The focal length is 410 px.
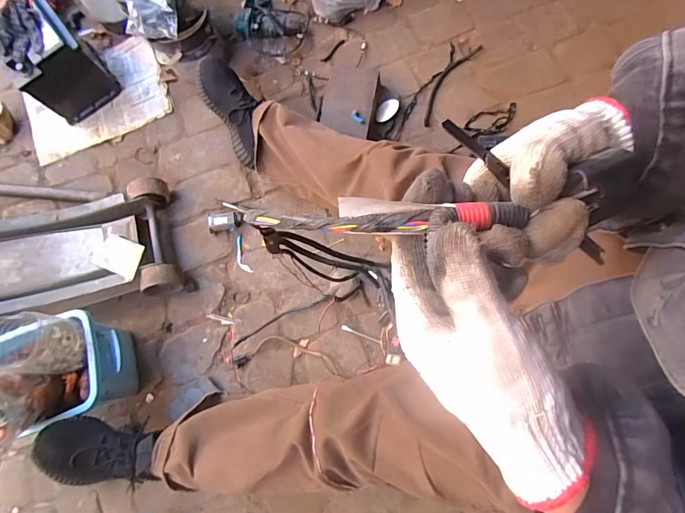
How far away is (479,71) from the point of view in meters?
1.00

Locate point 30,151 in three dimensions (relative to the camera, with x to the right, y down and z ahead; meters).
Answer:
(-0.778, -0.263, 1.078)

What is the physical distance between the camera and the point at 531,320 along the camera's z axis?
0.43 meters

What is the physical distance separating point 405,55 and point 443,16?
0.15 metres

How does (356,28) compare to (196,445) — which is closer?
(196,445)

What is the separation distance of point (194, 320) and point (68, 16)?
89.5cm

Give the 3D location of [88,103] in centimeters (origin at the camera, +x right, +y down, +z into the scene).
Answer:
(-62.7, -37.9, 105.7)

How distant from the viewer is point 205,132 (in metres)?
1.04

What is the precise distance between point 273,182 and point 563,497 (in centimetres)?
85.3

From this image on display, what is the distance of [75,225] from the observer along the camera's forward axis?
0.94 m

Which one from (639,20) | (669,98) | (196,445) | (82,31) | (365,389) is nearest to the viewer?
(669,98)

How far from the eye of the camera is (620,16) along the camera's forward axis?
99.0 cm

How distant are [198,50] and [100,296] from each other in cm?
59.6

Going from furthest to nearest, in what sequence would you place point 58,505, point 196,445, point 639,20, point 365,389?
point 639,20 → point 58,505 → point 196,445 → point 365,389

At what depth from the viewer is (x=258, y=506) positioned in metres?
0.84

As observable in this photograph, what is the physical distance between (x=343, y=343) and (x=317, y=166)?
378mm

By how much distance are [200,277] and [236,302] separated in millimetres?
100

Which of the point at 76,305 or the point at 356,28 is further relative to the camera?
the point at 356,28

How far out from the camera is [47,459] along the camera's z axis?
71.3 cm

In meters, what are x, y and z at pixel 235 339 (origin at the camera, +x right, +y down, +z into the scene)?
(-0.228, 0.178, 0.915)

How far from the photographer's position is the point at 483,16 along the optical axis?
1.03 meters

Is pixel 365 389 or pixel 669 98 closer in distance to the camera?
pixel 669 98

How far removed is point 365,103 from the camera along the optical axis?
37.75 inches
